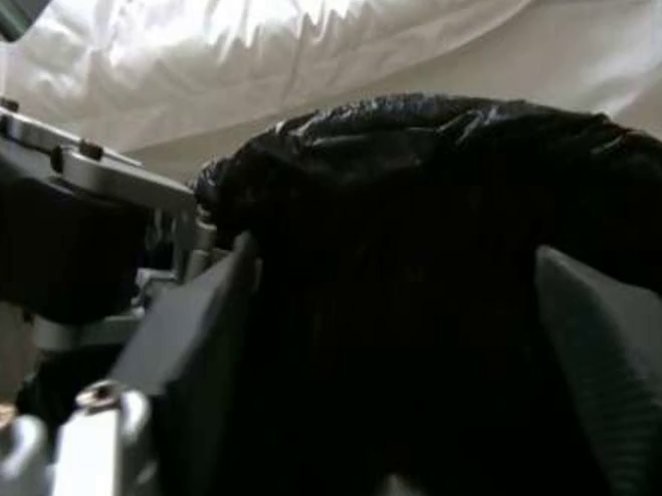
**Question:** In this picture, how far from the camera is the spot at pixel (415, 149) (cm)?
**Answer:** About 17.0 centimetres.

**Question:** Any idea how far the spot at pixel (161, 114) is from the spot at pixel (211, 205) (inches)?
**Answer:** Around 21.7 inches, point to point.

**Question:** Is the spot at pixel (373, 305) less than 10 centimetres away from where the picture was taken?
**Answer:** No.

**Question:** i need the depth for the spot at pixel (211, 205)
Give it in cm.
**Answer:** About 17.6 centimetres from the camera.

